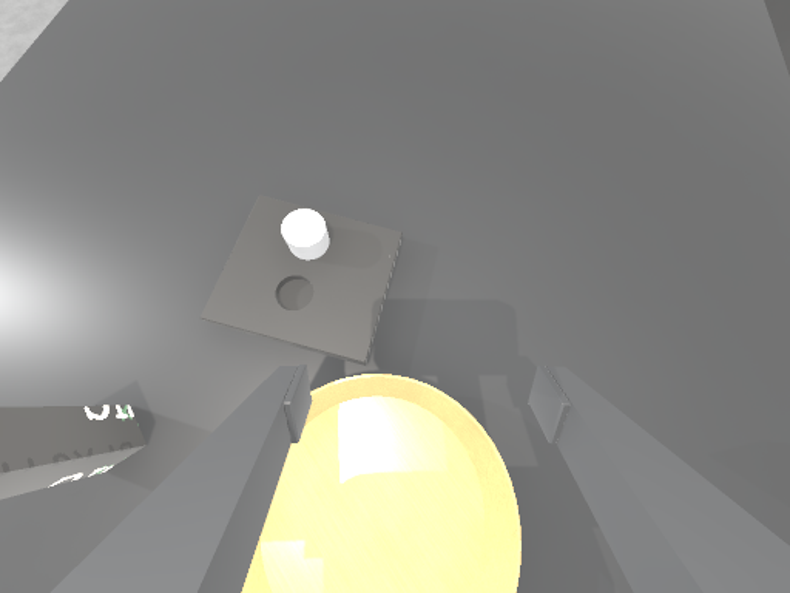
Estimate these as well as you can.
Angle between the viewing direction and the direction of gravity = 19 deg
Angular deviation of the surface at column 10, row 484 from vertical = 0 deg
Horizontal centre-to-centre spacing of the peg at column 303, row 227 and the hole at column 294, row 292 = 27mm
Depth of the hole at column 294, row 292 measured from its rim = 5mm
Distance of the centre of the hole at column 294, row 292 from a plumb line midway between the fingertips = 68mm
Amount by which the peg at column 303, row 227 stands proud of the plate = 14mm
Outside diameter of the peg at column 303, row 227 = 20mm
